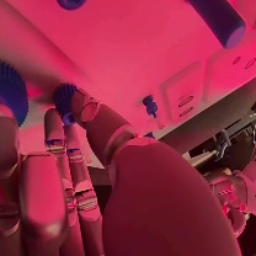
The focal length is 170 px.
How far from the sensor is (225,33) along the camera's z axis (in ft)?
0.244

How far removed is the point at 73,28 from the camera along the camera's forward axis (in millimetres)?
80

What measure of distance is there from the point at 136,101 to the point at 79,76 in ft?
0.270

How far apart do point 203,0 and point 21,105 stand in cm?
12.1

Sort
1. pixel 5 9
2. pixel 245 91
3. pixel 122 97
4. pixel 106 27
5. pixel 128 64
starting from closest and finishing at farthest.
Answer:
pixel 5 9 < pixel 106 27 < pixel 128 64 < pixel 122 97 < pixel 245 91

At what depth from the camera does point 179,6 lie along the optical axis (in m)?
0.100

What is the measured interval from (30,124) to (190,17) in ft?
0.489

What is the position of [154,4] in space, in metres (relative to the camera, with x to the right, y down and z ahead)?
(0.017, -0.061, 0.093)

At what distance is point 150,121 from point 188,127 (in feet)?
0.569

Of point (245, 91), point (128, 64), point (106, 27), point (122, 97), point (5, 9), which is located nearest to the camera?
point (5, 9)

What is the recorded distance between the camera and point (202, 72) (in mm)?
195

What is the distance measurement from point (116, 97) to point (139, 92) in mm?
29

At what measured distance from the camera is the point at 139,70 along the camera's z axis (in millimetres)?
147

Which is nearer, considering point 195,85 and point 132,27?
point 132,27

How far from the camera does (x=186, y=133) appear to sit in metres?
0.426

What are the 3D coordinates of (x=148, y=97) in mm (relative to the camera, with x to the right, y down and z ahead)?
(24, -28, 194)

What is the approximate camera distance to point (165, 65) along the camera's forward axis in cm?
15.8

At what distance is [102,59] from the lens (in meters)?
0.110

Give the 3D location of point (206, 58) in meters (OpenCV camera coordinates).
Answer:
(0.088, -0.065, 0.175)

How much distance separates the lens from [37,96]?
0.116 metres

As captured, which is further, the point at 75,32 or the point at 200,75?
the point at 200,75

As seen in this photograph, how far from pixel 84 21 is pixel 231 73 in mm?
241
